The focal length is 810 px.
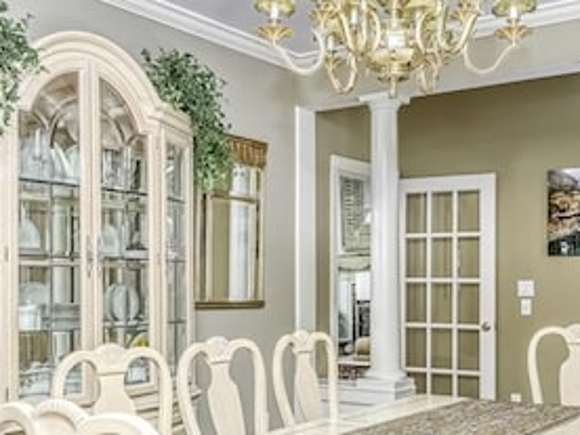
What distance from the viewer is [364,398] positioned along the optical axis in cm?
491

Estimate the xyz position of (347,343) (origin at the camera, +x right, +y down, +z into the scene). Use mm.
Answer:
(439, 954, 6005)

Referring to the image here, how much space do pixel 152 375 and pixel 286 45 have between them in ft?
7.53

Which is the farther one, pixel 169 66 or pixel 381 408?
pixel 169 66

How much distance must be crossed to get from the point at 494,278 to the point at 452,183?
77cm

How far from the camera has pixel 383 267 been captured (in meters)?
4.90

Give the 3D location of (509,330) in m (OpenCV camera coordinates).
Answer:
(1.57, 0.81, 5.63)

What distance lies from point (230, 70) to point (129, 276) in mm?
1715

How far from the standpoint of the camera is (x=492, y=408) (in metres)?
3.09

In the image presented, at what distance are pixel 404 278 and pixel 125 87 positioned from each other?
10.5ft

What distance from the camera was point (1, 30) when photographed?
301cm

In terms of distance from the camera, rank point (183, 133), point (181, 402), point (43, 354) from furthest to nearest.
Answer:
point (183, 133) → point (43, 354) → point (181, 402)

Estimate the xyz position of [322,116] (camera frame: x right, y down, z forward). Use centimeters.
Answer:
(23, -68, 561)

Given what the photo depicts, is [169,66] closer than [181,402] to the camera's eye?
No

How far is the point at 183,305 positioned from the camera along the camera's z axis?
3841 mm

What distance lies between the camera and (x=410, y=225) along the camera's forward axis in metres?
6.20

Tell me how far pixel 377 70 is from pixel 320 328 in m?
3.12

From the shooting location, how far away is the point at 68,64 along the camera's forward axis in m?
3.33

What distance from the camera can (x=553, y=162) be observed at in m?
5.52

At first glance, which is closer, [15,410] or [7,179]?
[15,410]

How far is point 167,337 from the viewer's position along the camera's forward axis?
3.68 m

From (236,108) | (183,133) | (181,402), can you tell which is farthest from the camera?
(236,108)

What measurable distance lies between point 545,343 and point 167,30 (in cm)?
324
